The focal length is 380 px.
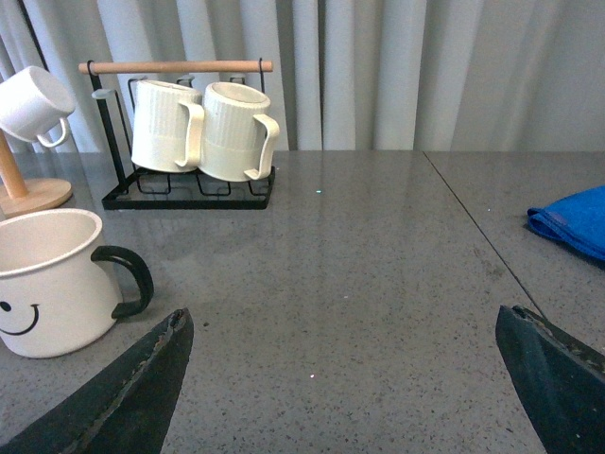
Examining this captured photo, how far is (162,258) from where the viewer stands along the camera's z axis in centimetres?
40.7

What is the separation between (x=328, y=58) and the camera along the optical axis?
644mm

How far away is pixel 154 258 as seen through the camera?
407 mm

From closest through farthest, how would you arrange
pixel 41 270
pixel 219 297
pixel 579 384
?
pixel 579 384
pixel 41 270
pixel 219 297

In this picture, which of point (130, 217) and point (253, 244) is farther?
point (130, 217)

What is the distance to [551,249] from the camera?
1.344 feet

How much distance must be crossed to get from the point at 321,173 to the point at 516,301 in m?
0.36

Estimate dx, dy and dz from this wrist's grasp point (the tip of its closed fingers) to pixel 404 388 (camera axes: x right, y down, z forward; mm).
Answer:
(62, 86, 160)

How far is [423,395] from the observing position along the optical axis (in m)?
0.26

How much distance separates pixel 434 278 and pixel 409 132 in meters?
0.42

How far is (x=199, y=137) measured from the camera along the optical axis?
0.44 metres

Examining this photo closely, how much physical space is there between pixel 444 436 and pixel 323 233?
259 millimetres

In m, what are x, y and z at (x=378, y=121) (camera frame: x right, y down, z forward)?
(0.143, -0.208, 0.712)

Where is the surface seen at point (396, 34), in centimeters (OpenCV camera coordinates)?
(15.6, -32.7, 62.1)

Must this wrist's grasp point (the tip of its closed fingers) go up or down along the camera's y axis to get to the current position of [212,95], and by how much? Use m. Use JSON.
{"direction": "up", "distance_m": 0.174}

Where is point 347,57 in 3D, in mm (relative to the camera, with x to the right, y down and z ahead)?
(75, -295, 635)

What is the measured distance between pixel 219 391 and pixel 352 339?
0.11 metres

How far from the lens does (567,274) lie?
0.37 metres

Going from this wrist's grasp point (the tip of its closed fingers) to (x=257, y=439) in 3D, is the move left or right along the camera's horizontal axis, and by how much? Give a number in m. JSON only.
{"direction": "left", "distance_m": 0.036}

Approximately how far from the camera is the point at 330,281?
1.203ft

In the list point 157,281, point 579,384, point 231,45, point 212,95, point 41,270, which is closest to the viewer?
point 579,384

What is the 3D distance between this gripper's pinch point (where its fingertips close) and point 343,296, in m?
0.25

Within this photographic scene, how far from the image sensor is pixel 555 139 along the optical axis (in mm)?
709

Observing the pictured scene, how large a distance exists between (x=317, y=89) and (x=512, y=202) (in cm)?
37.6

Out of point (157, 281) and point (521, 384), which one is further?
point (157, 281)

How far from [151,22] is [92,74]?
0.647 feet

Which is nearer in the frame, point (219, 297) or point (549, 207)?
point (219, 297)
